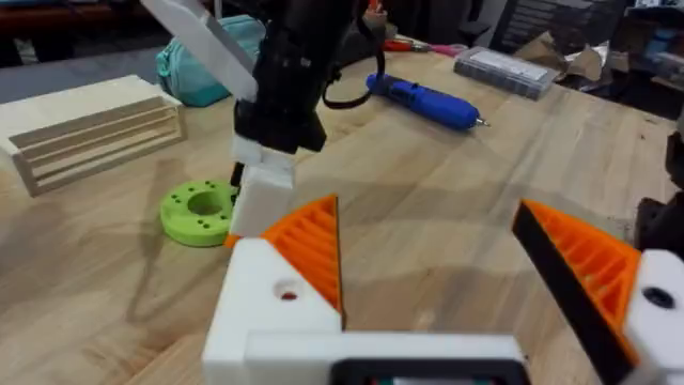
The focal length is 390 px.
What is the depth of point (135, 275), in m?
0.338
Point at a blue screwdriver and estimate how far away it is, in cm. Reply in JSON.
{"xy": [445, 108], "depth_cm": 61.3}
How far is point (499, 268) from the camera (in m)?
0.397
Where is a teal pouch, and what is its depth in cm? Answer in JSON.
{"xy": [188, 83], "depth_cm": 56.3}
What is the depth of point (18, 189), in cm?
40.6
